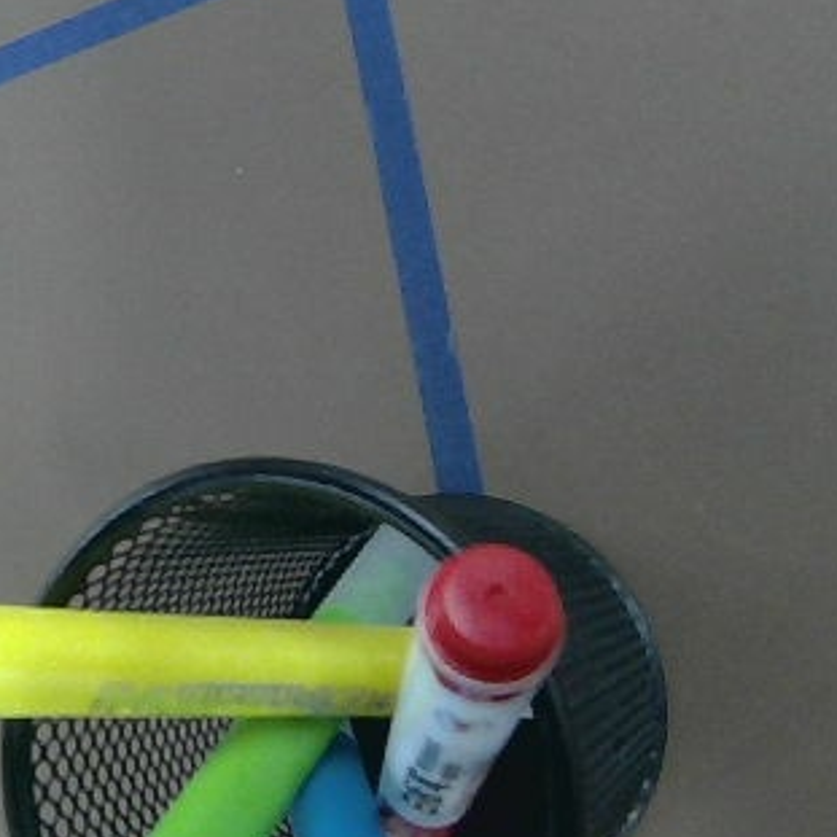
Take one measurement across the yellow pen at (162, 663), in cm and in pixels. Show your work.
Actual size ~ 1.3 cm
Opposite edges: (160, 717), (165, 614)
Size in the image = sqrt((165 - 160)**2 + (717 - 614)**2) = 103 px
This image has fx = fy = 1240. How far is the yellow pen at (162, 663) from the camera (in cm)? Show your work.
Distance = focal length * actual size / size in the image = 1240 * 1.3 / 103 = 15.7 cm
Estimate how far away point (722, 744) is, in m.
0.239
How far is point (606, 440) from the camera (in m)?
0.253
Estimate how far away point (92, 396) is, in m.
0.308
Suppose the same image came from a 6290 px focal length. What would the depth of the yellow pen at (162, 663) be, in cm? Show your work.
Distance = focal length * actual size / size in the image = 6290 * 1.3 / 103 = 79.4 cm
